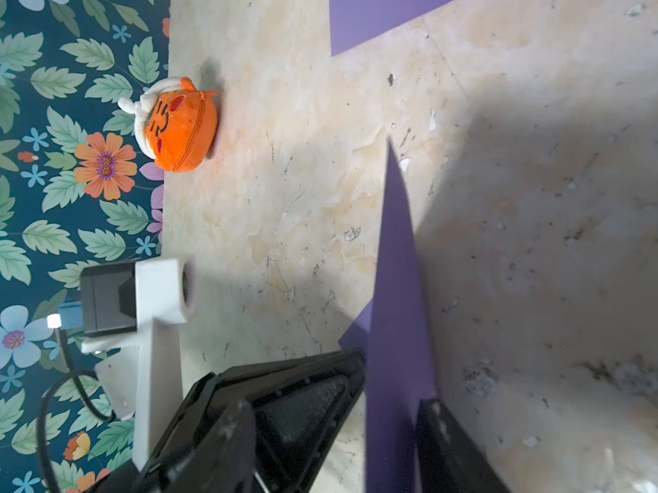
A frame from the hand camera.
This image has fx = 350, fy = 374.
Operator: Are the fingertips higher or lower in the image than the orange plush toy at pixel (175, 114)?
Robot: Lower.
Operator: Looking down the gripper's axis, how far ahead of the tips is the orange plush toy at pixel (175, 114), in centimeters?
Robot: Approx. 29.7 centimeters.
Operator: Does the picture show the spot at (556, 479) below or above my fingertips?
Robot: Below.
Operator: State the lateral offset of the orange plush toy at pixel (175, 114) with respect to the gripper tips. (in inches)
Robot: Left: 6.0 inches.
